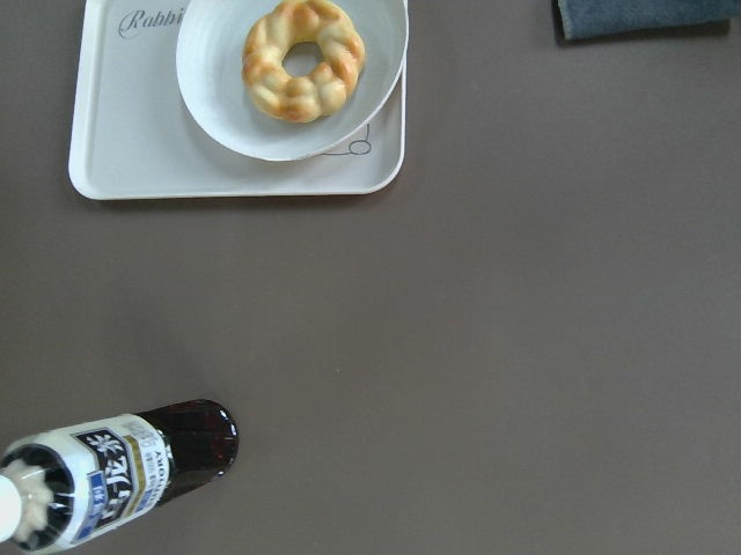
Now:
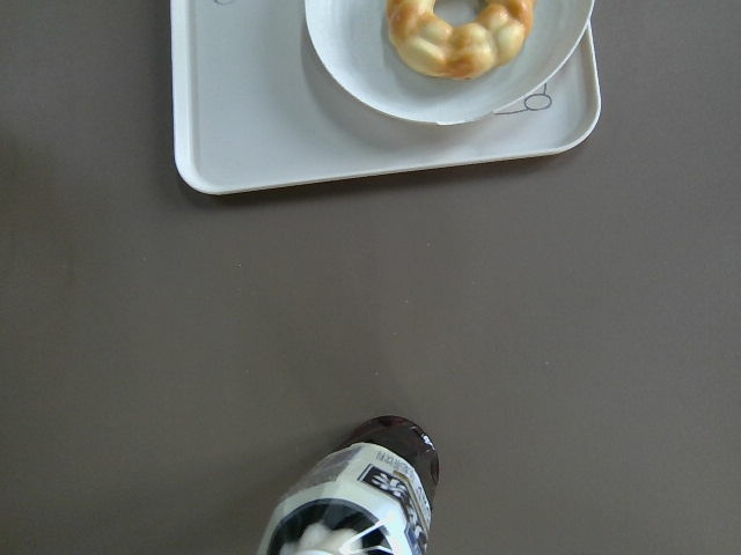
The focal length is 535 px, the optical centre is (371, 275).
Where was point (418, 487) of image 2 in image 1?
[156, 452]
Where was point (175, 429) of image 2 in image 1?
[45, 391]
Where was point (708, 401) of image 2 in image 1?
[459, 417]
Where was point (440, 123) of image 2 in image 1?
[267, 158]
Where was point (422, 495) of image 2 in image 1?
[158, 459]
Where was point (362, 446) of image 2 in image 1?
[122, 416]
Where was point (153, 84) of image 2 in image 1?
[64, 102]
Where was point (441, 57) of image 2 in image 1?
[275, 103]
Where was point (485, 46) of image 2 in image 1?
[310, 98]
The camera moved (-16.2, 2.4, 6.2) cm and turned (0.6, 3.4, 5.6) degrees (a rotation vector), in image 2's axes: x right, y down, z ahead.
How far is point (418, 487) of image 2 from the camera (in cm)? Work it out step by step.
In image 1: (156, 452)
Lens distortion: small
With the camera's turn undone = (156, 452) rotated by (-0.6, -3.4, -5.6) degrees = (137, 485)
Disparity in x = 137 - 418 = -281 px
Pixels from centre = 137 - 371 = -234 px
Depth = (focal length × move right - pixels from centre × move ahead) / disparity = (535 × (-16.2) - (-234) × 6.2) / (-281) = (-8667 - (-1450.8)) / (-281) = -7216.2 / (-281) = 25.7 cm
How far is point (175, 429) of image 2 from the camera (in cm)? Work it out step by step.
In image 1: (45, 391)
Lens distortion: small
With the camera's turn undone = (45, 391) rotated by (-0.6, -3.4, -5.6) degrees = (13, 436)
Disparity in x = 13 - 175 = -162 px
Pixels from centre = 13 - 371 = -358 px
Depth = (focal length × move right - pixels from centre × move ahead) / disparity = (535 × (-16.2) - (-358) × 6.2) / (-162) = (-8667 - (-2219.6)) / (-162) = -6447.4 / (-162) = 39.8 cm
